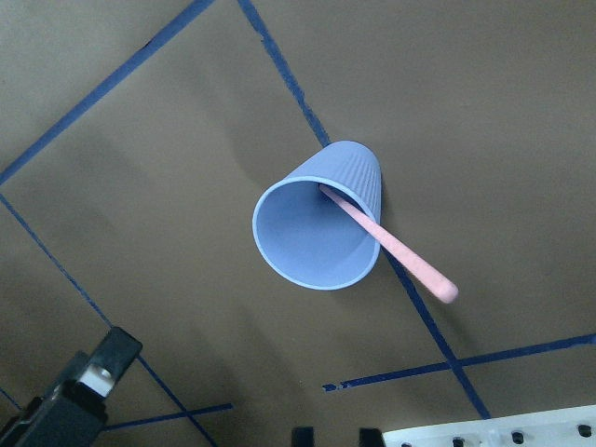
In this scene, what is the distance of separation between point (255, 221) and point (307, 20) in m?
0.154

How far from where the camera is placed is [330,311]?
444 millimetres

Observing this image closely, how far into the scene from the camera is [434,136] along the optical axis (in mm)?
326

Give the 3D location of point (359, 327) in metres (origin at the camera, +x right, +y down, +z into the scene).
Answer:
(0.062, 0.108, 0.442)

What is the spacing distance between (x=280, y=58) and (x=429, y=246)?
0.199 meters

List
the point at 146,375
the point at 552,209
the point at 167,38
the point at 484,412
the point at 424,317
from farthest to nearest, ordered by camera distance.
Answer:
the point at 146,375, the point at 484,412, the point at 424,317, the point at 167,38, the point at 552,209

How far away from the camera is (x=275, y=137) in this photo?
368mm

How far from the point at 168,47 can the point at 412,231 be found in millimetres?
257

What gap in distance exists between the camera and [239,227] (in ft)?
1.403

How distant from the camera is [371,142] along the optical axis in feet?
1.129

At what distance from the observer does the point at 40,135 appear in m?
0.447

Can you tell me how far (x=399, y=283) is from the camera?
0.400m

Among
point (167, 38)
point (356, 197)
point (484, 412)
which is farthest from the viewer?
point (484, 412)

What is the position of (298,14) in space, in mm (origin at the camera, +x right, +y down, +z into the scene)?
(-1, -152, 314)

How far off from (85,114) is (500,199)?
0.382m

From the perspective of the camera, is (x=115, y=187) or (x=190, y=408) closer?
(x=115, y=187)

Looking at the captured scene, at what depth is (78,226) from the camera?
19.59 inches

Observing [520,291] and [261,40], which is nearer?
[261,40]

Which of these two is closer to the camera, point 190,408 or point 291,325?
point 291,325

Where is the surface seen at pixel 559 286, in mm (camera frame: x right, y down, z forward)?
(214, 53, 354)

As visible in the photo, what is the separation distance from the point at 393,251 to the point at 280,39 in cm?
19.7

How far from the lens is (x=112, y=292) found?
53.8cm

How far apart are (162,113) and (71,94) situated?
0.098 m
